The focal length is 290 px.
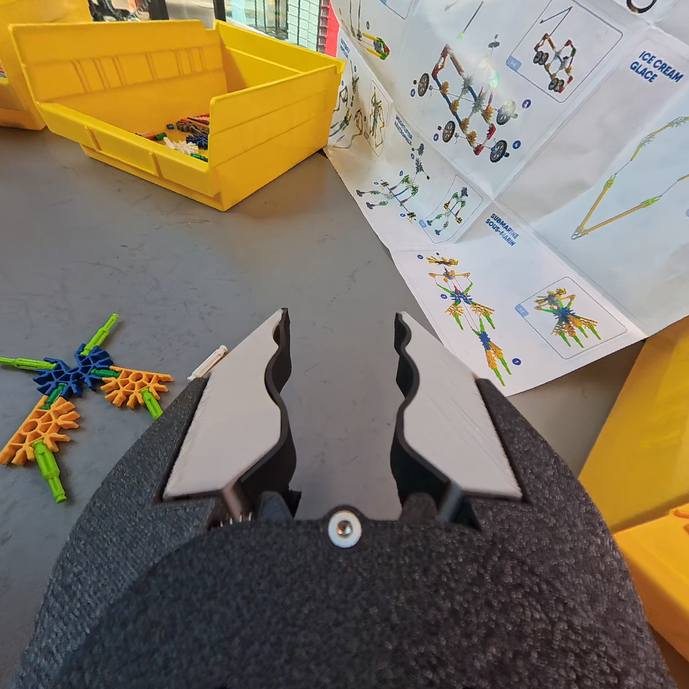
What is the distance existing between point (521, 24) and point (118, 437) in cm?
44.3

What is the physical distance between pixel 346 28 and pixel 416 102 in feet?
0.60

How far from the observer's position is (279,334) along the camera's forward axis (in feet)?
0.38

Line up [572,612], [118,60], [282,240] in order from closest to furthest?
[572,612] → [282,240] → [118,60]

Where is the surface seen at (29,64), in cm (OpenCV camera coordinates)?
(-29.4, -26.2, 27.0)

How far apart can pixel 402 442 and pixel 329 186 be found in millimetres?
399

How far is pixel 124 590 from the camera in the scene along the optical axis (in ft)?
0.16

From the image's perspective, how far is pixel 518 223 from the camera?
0.30 meters

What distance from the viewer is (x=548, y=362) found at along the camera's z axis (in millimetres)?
239

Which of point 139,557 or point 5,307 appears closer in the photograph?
point 139,557

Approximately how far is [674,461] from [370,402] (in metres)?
0.15

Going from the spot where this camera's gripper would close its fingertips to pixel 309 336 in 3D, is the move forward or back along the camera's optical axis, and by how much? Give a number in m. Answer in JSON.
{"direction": "forward", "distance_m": 0.080}

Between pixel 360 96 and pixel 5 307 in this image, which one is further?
pixel 360 96

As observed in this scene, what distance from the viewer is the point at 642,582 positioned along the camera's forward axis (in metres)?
0.13

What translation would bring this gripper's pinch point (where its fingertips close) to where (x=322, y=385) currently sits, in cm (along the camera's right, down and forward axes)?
(-1.6, 4.4, 5.6)

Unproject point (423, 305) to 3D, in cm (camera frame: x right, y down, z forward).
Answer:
(7.6, -3.8, 27.8)

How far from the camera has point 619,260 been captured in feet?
0.78

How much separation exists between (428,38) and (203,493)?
0.42 m

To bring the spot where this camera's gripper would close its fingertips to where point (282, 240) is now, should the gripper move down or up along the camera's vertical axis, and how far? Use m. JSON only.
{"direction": "up", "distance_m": 0.095}

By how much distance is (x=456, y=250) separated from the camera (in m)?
0.33

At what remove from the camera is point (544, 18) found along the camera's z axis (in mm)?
242

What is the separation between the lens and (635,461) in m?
0.15

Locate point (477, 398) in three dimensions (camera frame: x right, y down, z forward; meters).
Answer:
(0.039, 0.016, 0.086)

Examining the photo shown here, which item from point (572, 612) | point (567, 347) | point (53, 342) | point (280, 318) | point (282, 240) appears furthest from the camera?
point (282, 240)

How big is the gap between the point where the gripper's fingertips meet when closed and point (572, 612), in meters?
0.13

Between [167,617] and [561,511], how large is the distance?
2.81 inches

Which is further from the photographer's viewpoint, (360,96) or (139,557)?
(360,96)
